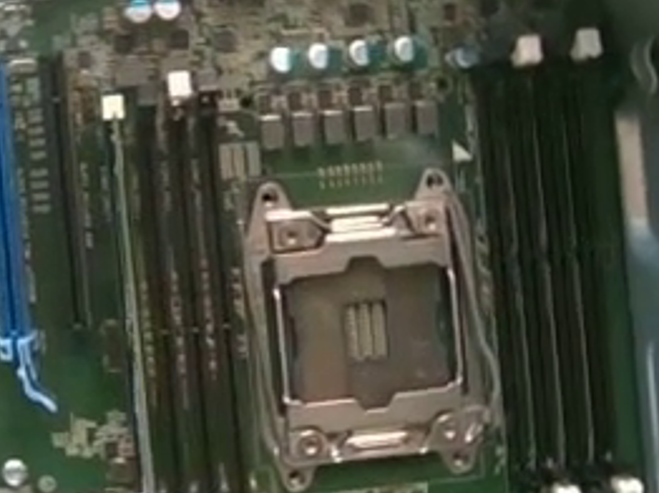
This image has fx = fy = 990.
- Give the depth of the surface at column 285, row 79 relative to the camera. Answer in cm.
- Its depth is about 33.5 cm.
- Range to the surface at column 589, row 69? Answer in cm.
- Somewhere near 35.5 cm.
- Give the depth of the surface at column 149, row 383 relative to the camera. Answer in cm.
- The depth is 32.9 cm.
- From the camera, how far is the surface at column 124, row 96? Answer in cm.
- 32.1 cm from the camera.
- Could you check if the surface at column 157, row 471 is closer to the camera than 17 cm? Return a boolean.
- false
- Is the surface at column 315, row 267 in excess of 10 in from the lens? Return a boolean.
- true
